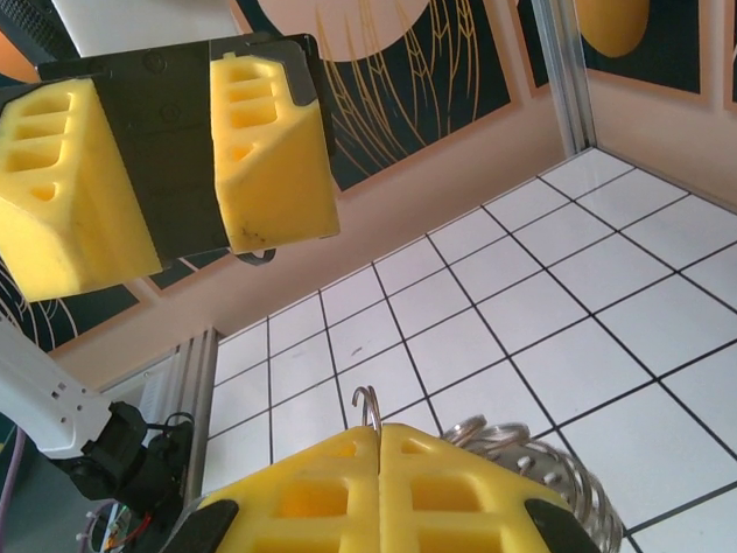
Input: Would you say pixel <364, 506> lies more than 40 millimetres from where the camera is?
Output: Yes.
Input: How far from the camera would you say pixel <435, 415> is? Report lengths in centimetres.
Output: Approx. 49.0 centimetres.
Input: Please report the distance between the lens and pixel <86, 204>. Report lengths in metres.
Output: Approx. 0.095 metres.
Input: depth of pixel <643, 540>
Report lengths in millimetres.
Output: Approx. 330 millimetres.
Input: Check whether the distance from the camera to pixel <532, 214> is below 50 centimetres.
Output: No.
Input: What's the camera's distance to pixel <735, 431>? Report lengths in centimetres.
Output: Approx. 35.7 centimetres.
